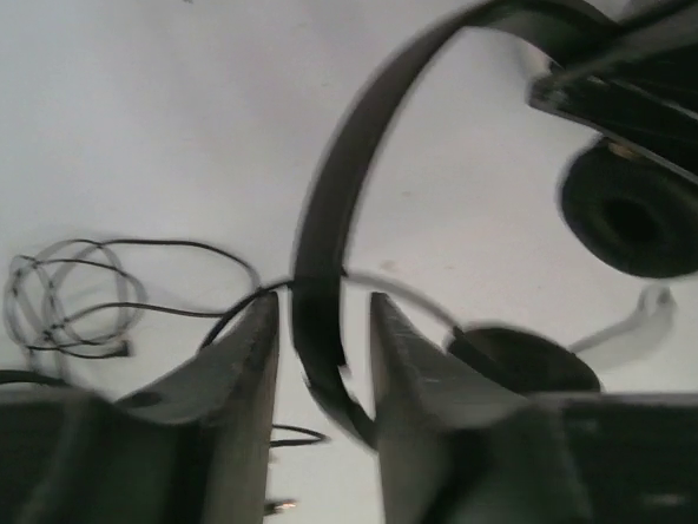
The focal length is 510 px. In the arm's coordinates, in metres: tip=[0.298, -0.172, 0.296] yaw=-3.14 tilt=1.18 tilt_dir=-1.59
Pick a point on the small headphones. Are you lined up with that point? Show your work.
Small headphones: pixel (547, 17)
Spot straight below the gripper: (325, 302)
Offset right in the image ≈ 0.074 m
Offset up in the image ≈ 0.095 m
Image right, in the arm's axes = (cos(yaw), sin(yaw)) = (cos(-3.14), sin(-3.14)) = (-1.000, -0.002)
Image up, in the arm's axes = (-sin(yaw), cos(yaw)) = (0.002, -1.000)
Move = offset right × image right + offset up × image up = 0.074 × (-1.000, -0.002) + 0.095 × (0.002, -1.000) = (-0.074, -0.095) m
Target = tip + move = (0.298, -0.172) + (-0.074, -0.095) = (0.224, -0.267) m
Distance to move = √((-0.074)² + (-0.095)²) = 0.120 m
Lined up (within 0.02 m)? 0.120 ≥ 0.02, so no
